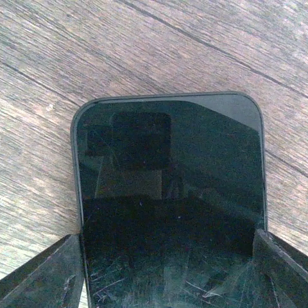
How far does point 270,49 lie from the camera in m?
0.099

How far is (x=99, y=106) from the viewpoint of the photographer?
0.089 metres

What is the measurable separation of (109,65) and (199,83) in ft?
0.115

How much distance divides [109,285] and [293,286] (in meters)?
0.062

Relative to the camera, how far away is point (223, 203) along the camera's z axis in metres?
0.092

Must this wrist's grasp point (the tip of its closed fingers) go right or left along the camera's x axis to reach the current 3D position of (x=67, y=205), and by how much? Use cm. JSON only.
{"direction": "left", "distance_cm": 3.9}

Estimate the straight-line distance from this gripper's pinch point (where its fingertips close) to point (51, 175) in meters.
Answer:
0.052

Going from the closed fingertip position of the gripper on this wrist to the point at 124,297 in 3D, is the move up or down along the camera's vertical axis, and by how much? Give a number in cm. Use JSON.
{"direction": "down", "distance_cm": 1.8}

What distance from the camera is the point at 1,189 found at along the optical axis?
3.77 inches

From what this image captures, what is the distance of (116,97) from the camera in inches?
3.70

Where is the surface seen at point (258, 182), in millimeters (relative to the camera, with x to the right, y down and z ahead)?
(40, 11, 93)

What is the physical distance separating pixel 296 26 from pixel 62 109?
3.90 inches

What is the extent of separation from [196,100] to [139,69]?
25 millimetres

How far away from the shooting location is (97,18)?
0.094m

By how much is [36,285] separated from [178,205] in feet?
0.163

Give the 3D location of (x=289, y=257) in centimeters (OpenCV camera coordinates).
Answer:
(3.8, 2.9, 6.7)

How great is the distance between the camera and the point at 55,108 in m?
0.095

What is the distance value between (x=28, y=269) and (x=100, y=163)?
0.038 m

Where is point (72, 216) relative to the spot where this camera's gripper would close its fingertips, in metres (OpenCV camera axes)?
(-0.037, -0.011, 0.004)

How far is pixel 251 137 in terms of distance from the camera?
0.303 ft

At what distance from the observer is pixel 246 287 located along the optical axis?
0.095 meters

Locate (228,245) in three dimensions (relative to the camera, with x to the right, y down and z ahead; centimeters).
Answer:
(2.8, 3.5, 9.3)
